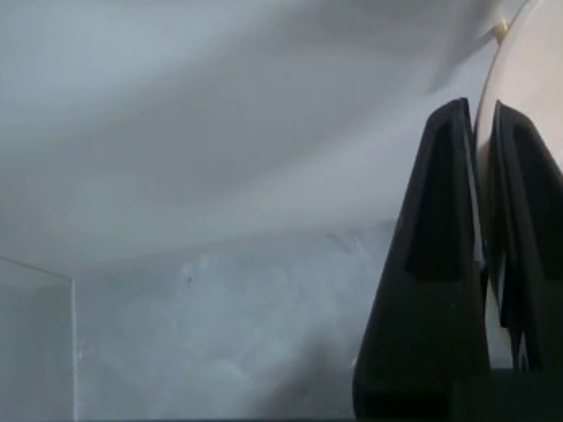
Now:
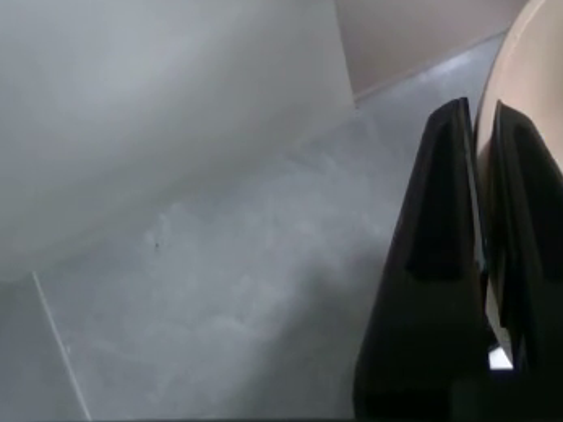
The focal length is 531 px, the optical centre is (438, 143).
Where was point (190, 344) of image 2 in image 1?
[191, 381]
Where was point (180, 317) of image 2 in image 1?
[191, 352]
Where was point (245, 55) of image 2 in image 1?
[387, 167]
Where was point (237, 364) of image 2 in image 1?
[228, 411]
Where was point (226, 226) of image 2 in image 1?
[255, 279]
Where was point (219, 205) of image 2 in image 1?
[255, 259]
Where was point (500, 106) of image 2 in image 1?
on the gripper
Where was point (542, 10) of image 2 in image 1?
moved
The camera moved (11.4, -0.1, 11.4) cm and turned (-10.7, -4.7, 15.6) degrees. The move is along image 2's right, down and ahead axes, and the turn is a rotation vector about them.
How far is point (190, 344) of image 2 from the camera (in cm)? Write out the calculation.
Same point in image 1: (191, 381)
Lens distortion: small
Corrected for the turn = (191, 381) rotated by (10.7, 4.7, -15.6) degrees = (309, 311)
Shift in x = 309 - 190 = 119 px
Pixels from centre = 309 - 438 = -129 px
Depth = (focal length * move right - pixels from centre * move ahead) / shift = (531 * 11.4 - (-129) * 11.4) / 119 = (6053.4 - (-1470.6)) / 119 = 7524 / 119 = 63.2 cm
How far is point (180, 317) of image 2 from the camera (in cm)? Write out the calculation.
Same point in image 1: (191, 352)
Lens distortion: small
Corrected for the turn = (191, 352) rotated by (10.7, 4.7, -15.6) degrees = (301, 288)
Shift in x = 301 - 180 = 121 px
Pixels from centre = 301 - 438 = -137 px
Depth = (focal length * move right - pixels from centre * move ahead) / shift = (531 * 11.4 - (-137) * 11.4) / 121 = (6053.4 - (-1561.8)) / 121 = 7615.2 / 121 = 62.9 cm
